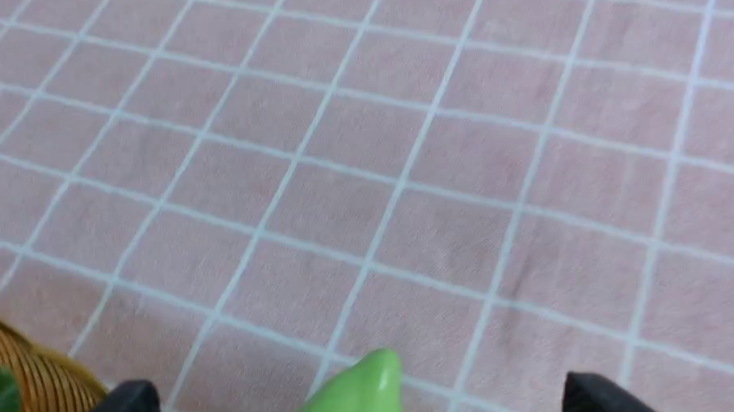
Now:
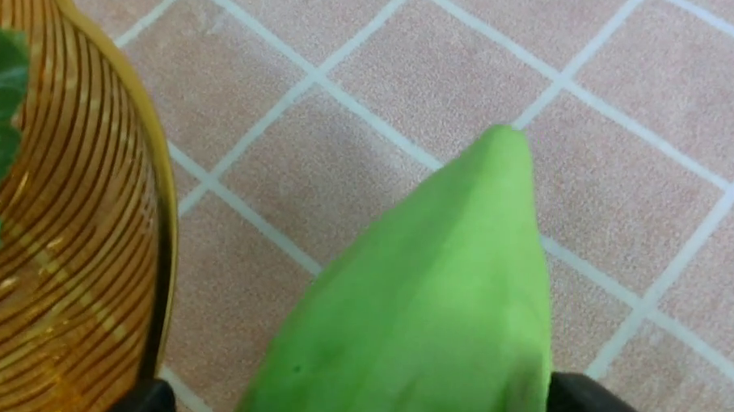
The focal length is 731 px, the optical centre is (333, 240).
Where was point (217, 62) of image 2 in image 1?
[148, 329]
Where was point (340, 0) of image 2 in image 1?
[215, 258]
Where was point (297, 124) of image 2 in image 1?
[212, 352]
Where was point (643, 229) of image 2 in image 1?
[442, 344]
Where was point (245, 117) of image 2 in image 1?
[177, 360]
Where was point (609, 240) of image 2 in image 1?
[424, 358]
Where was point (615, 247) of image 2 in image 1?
[429, 362]
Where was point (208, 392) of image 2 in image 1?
out of view
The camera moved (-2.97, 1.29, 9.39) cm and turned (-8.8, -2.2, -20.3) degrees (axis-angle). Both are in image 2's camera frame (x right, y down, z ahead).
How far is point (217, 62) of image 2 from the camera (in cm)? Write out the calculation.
Same point in image 1: (148, 329)
Lens distortion: small
Without the rotation = (148, 329) rotated by (8.8, 2.2, 20.3) degrees = (178, 154)
Parallax in y = 154 − 62 = 92 px
Pixels from centre = 154 − 240 = -86 px
Depth = (focal length × move down − pixels from centre × move ahead) ÷ parallax = (731 × 1.29 − (-86) × 9.39) ÷ 92 = (942.99 − (-807.54)) ÷ 92 = 1750.53 ÷ 92 = 19.0 cm
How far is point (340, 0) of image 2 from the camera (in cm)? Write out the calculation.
Same point in image 1: (215, 258)
Lens distortion: small
Without the rotation = (215, 258) rotated by (8.8, 2.2, 20.3) degrees = (263, 110)
Parallax in y = 110 − 0 = 110 px
Pixels from centre = 110 − 240 = -130 px
Depth = (focal length × move down − pixels from centre × move ahead) ÷ parallax = (731 × 1.29 − (-130) × 9.39) ÷ 110 = (942.99 − (-1220.7)) ÷ 110 = 2163.69 ÷ 110 = 19.7 cm
